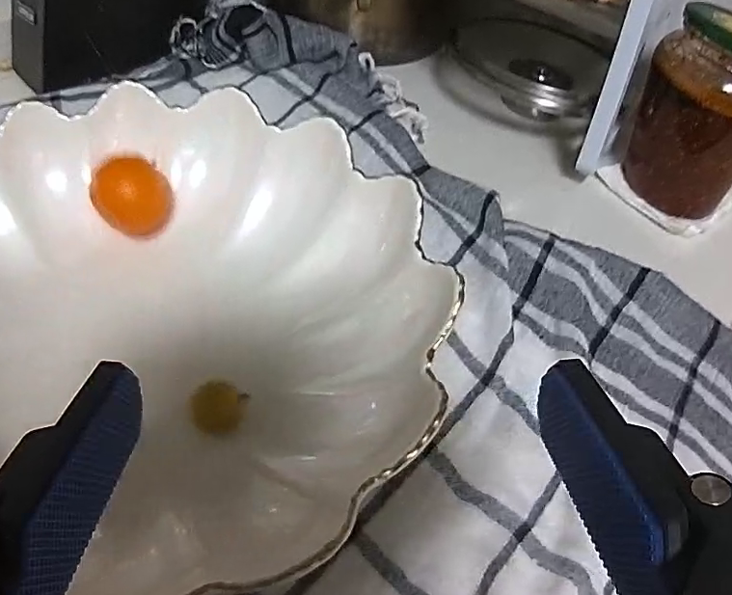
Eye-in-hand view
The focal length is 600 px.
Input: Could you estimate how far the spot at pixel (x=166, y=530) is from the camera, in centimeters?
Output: 21.6cm
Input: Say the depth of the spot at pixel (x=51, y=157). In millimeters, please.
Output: 297mm
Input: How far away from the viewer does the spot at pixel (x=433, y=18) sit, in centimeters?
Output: 48.9cm
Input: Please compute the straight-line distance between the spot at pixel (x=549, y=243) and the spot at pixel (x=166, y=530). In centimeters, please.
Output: 25.8cm
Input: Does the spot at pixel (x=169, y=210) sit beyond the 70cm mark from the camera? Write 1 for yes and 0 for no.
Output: 0
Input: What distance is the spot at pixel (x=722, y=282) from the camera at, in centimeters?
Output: 36.8cm
